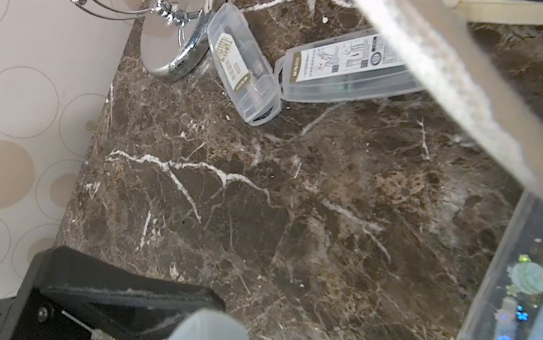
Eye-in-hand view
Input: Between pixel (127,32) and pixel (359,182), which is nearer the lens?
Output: Pixel (359,182), it seems.
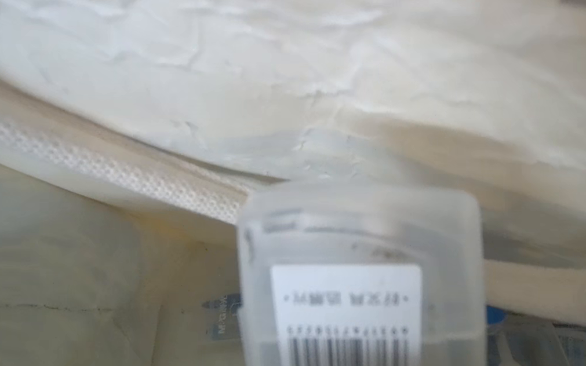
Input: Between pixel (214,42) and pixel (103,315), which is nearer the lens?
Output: Pixel (214,42), it seems.
